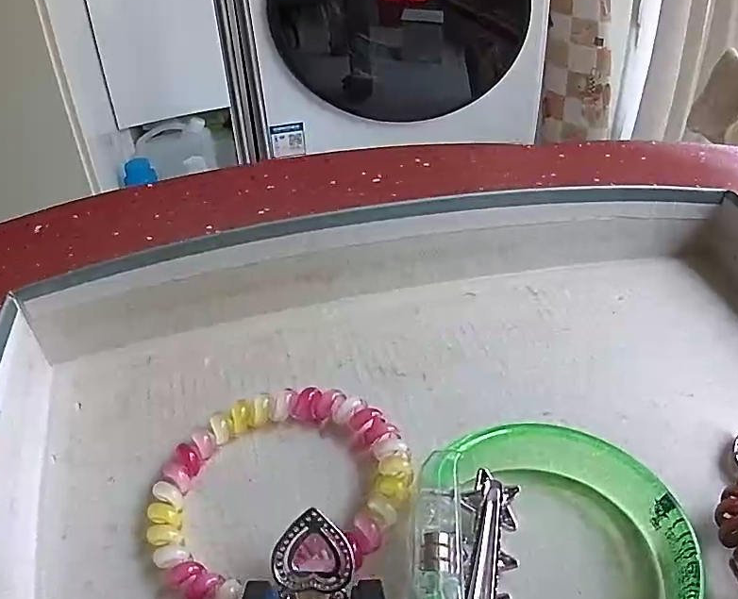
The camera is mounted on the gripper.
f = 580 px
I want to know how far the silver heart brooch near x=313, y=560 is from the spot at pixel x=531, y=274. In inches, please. approximately 5.6 inches
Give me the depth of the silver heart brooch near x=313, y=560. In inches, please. approximately 5.0 inches
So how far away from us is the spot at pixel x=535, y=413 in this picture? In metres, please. approximately 0.169 metres
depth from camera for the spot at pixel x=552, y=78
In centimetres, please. approximately 122.9 centimetres
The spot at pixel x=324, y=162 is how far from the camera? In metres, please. approximately 0.306 metres
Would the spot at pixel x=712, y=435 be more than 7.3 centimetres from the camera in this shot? yep
